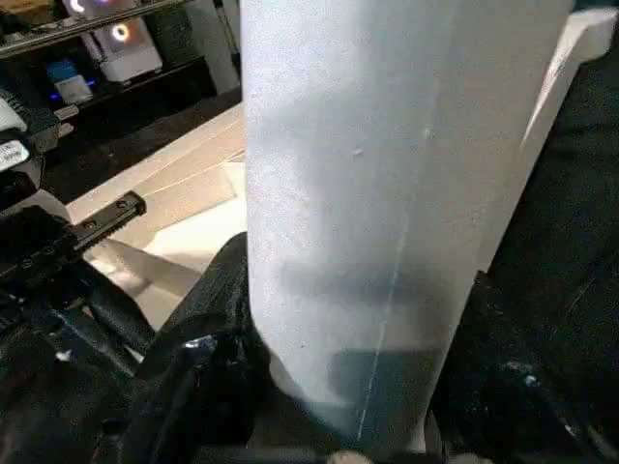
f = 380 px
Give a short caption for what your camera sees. Pale slab between black gripper parts
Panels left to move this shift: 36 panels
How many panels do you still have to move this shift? I still have 36 panels to move this shift.
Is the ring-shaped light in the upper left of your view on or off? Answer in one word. On
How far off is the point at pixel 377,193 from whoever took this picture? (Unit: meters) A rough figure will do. Depth: 0.05 m.
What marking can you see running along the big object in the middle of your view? A thin, pale line runs lengthwise down its surface.
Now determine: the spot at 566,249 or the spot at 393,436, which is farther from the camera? The spot at 566,249 is further.
